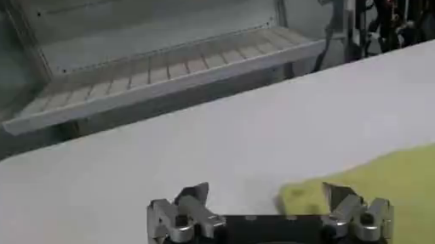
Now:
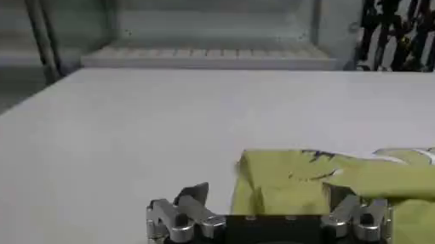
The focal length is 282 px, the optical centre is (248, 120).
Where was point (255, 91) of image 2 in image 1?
[276, 130]
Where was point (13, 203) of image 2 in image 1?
out of view
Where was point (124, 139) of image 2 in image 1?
out of view
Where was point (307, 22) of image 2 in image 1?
[270, 4]
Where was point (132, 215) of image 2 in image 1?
out of view
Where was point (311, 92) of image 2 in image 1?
[352, 108]
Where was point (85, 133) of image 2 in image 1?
out of view
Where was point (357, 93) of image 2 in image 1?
[413, 93]
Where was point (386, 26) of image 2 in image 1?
out of view
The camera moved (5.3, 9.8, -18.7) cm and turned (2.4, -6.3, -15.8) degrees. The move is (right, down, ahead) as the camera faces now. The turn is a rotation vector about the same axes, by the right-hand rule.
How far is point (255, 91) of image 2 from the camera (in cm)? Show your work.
Match in image 1: (276, 130)
Lens distortion: small
With the camera's turn undone = (276, 130) rotated by (-2.4, 6.3, 15.8) degrees = (302, 154)
Parallax in y = 154 − 91 = 63 px
Pixels from centre = 154 − 120 = 34 px
Depth = (focal length × move down − pixels from centre × move ahead) ÷ parallax = (282 × 9.8 − 34 × (-18.7)) ÷ 63 = (2763.6 − (-635.8)) ÷ 63 = 3399.4 ÷ 63 = 54.0 cm
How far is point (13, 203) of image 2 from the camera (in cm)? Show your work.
Match in image 1: out of view, so can't triangulate
Depth by eye ≈ 25.1 cm
